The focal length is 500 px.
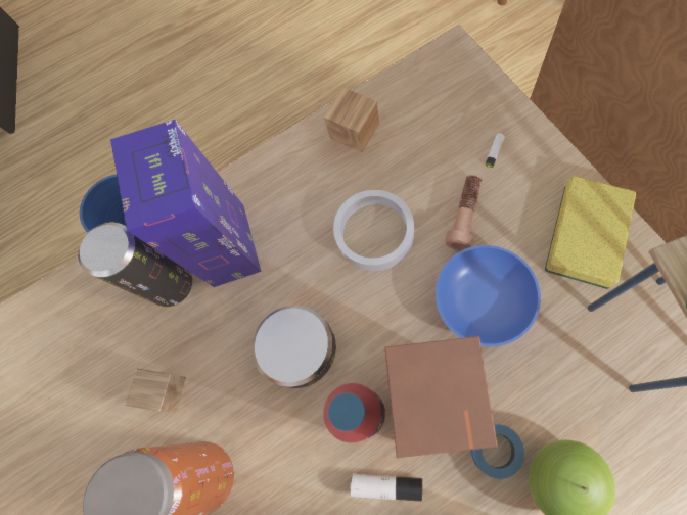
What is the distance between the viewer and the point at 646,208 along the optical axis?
0.901m

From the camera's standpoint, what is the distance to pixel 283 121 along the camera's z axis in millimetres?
1390

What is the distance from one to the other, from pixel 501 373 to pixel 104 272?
0.400 meters

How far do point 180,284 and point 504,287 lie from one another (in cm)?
35.9

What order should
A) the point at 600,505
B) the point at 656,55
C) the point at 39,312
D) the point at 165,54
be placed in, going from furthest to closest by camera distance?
the point at 165,54
the point at 656,55
the point at 39,312
the point at 600,505

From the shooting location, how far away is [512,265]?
53.5 cm

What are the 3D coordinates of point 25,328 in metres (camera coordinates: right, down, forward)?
(-0.364, 0.082, 0.610)

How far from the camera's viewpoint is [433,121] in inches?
24.57

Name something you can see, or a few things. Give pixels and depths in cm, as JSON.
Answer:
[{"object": "box", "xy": [440, 398], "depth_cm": 32.8}, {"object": "battery", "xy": [386, 487], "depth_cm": 48.2}, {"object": "bowl", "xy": [488, 295], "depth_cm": 54.2}, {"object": "bolt", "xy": [464, 216], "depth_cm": 55.3}]

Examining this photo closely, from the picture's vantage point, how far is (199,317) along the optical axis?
1.920 ft

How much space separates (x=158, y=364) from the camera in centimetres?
57.4

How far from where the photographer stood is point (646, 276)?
0.393 meters

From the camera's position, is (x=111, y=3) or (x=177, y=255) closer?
(x=177, y=255)

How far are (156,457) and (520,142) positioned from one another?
0.510 m

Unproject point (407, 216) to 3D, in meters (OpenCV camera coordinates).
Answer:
(0.073, -0.047, 0.563)

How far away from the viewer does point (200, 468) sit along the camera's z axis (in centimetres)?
45.2

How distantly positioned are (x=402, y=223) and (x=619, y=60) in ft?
1.609

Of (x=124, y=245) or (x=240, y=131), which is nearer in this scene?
(x=124, y=245)
